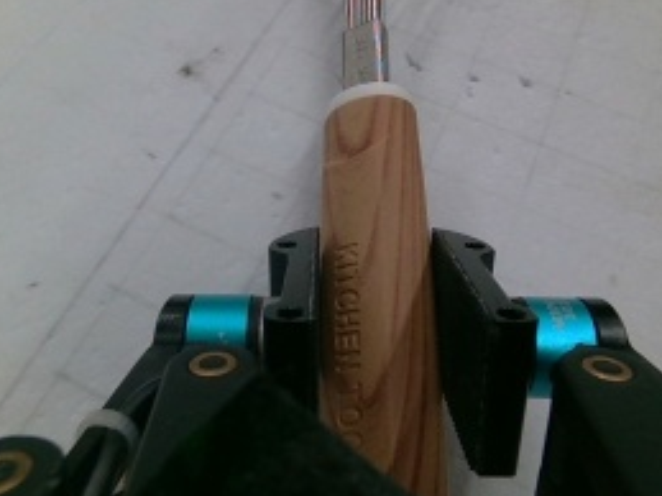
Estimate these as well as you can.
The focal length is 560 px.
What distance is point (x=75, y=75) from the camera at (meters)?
0.140
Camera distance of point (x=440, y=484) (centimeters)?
8.3
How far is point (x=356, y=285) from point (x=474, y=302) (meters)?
0.018
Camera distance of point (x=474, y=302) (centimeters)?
7.8
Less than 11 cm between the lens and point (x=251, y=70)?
no
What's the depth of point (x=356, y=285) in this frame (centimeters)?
8.5
